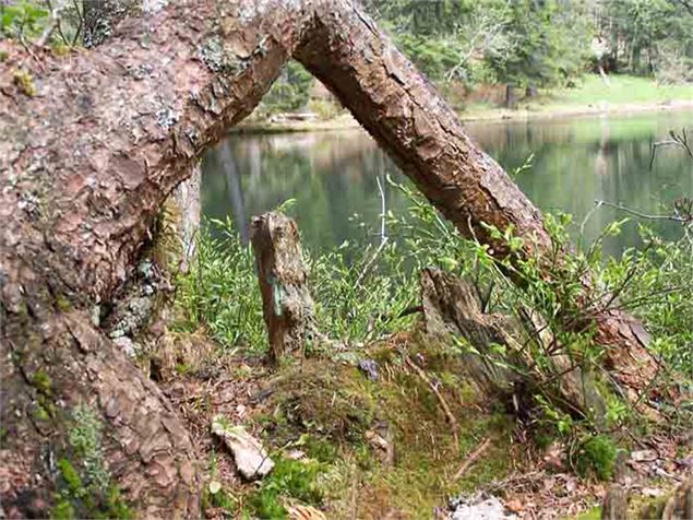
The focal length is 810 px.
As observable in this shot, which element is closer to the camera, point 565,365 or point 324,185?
point 565,365

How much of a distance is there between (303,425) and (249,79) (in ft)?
2.90

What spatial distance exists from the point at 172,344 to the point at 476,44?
71.0ft

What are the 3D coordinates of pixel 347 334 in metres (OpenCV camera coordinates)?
(0.00, 0.32, 3.49)

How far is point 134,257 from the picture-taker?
216cm

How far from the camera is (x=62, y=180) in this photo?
153cm

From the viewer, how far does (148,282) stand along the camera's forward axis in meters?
2.24

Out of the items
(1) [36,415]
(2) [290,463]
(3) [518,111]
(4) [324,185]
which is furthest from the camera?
(3) [518,111]

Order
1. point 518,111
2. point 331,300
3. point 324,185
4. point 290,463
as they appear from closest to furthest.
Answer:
point 290,463 < point 331,300 < point 324,185 < point 518,111

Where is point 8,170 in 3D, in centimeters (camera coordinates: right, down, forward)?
(-62, -16, 148)

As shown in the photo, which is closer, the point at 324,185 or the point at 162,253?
the point at 162,253

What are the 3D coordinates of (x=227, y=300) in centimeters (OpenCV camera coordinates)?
(-60, 21, 406)

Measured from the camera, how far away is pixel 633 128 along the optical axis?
72.3ft

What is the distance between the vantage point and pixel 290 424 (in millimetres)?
2100

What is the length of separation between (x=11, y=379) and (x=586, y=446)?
1.42 meters

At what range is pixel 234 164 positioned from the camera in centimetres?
1675

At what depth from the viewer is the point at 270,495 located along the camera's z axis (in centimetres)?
181

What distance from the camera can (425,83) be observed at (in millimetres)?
2420

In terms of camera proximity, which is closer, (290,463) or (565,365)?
(290,463)

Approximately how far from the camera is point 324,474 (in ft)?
6.32

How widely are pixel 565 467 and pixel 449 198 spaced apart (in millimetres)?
877

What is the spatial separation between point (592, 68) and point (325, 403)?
3392cm

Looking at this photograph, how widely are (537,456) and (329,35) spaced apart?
4.15ft
